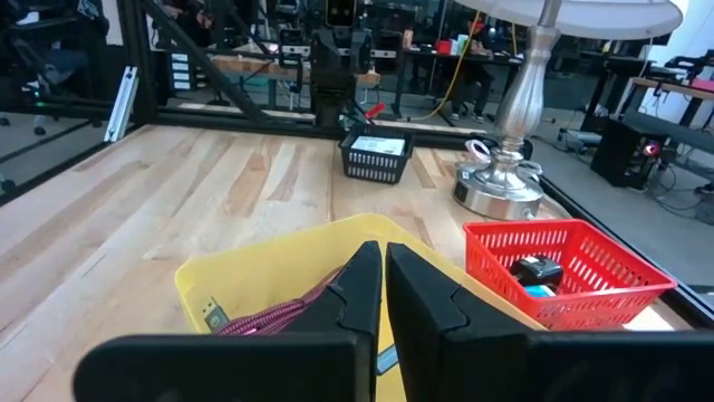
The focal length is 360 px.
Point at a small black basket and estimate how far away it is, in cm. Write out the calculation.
Position in the image: (368, 165)
Edges: (340, 147), (408, 159)
Size in pixels = √((408 - 340)² + (159 - 147)²) = 69 px
Actual size ≈ 10.6 cm
Depth = focal length · actual size / size in pixels = 360 · 10.6 / 69 = 55.3 cm
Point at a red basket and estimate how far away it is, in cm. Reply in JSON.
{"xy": [586, 305], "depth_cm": 29.1}
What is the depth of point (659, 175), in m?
3.086
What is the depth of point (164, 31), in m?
0.666
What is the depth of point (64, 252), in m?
0.351
